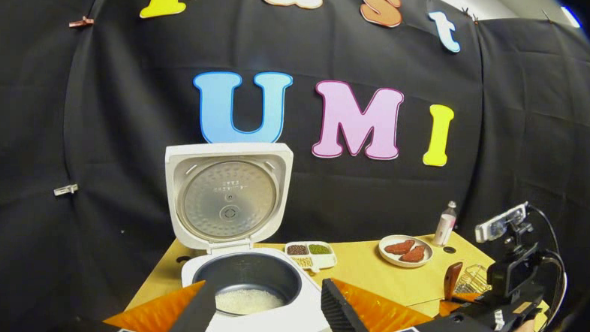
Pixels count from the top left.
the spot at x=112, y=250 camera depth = 71.4 centimetres
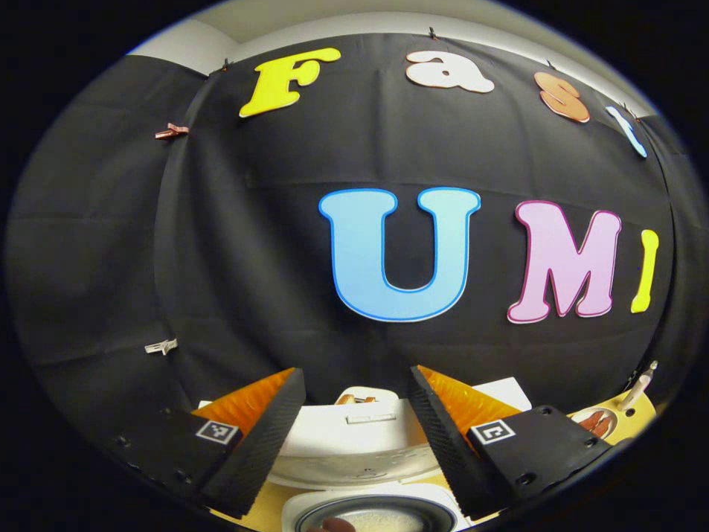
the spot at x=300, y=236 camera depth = 49.1 centimetres
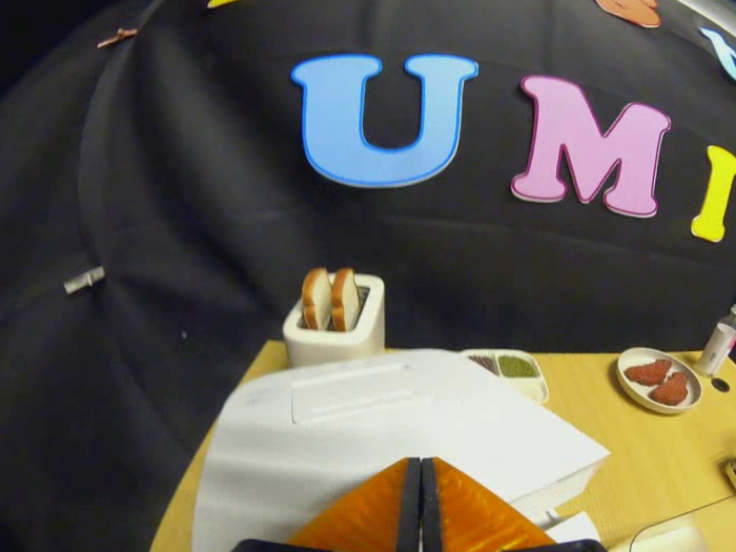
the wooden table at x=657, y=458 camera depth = 29.0 centimetres
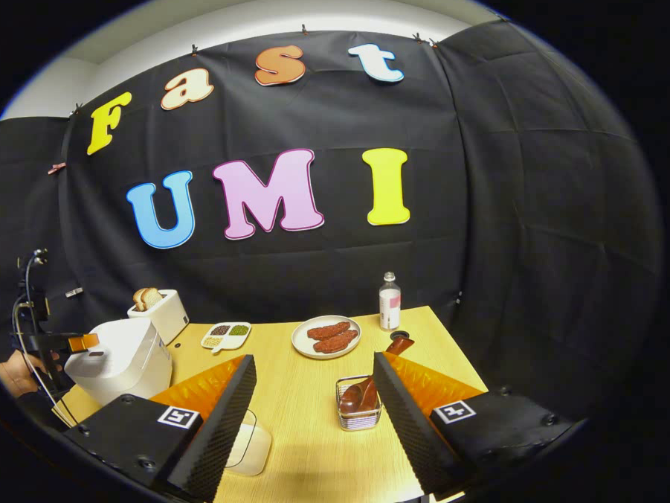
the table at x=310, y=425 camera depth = 33.9 centimetres
